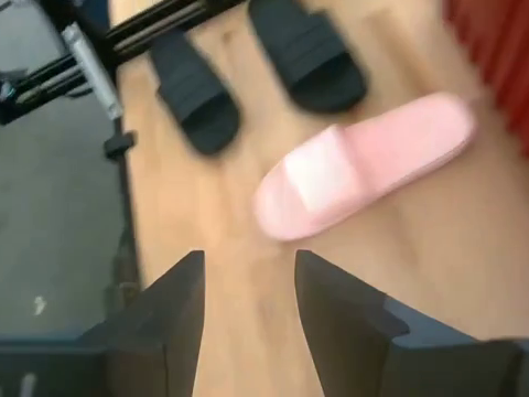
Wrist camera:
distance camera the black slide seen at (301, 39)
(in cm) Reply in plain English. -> The black slide seen at (301, 39) sits 45.1 cm from the camera.
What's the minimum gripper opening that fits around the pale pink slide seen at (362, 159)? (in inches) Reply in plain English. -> The pale pink slide seen at (362, 159) has a width of 3.6 in.
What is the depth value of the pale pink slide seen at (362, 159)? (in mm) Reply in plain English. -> Relative to the camera, the pale pink slide seen at (362, 159) sits at a depth of 411 mm.
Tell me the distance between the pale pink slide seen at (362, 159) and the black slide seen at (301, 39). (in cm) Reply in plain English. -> Measured point to point, the pale pink slide seen at (362, 159) and the black slide seen at (301, 39) are 17.3 cm apart.
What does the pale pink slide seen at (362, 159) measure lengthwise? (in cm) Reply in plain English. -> Measured along its longest side, the pale pink slide seen at (362, 159) is about 25.9 cm.
